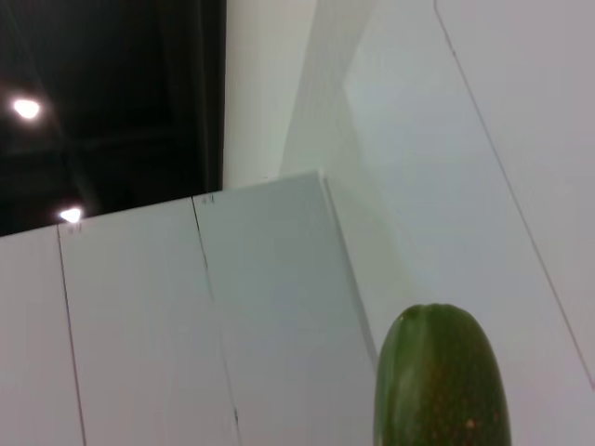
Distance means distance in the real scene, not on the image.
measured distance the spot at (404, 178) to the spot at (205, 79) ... 178 centimeters
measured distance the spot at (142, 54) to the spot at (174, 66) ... 19 centimeters
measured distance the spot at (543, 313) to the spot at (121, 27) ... 292 centimeters
